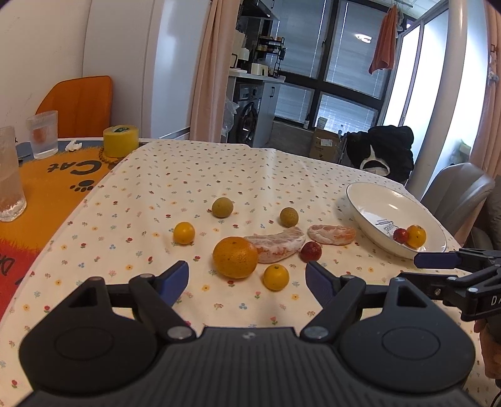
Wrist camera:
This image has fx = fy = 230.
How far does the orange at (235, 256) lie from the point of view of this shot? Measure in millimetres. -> 207 mm
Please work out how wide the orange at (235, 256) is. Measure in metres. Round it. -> 0.04 m
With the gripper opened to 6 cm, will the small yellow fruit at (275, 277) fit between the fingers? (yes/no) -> yes
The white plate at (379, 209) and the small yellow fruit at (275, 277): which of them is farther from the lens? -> the white plate
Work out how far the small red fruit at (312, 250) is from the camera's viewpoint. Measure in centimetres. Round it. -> 25 cm
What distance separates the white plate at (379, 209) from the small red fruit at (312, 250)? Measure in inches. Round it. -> 9 in
